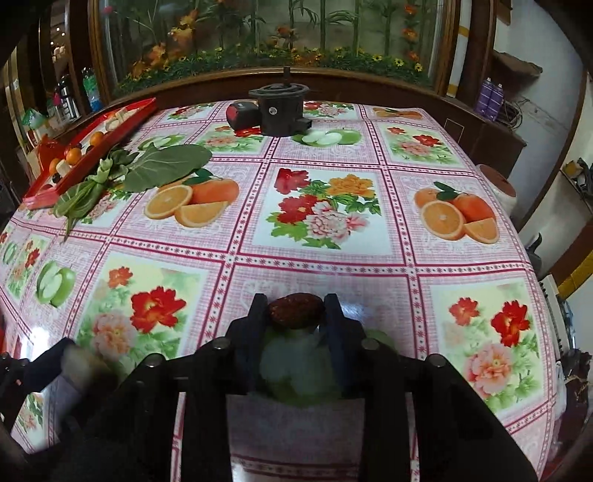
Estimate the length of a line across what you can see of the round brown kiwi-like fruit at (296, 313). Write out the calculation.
Actual span ≈ 1.9 cm
Edges: (294, 293), (299, 329)
Apparent span = sqrt((299 - 294)^2 + (329 - 293)^2) = 36 px
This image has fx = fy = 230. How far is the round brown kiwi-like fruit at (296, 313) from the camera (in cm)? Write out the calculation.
Depth = focal length * actual span / apparent span = 230 * 1.9 / 36 = 12.1 cm
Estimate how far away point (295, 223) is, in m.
0.168
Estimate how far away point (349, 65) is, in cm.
77.8
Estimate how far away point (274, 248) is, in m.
0.153
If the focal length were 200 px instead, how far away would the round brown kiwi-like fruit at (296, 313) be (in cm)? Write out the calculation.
Depth = focal length * actual span / apparent span = 200 * 1.9 / 36 = 10.6 cm
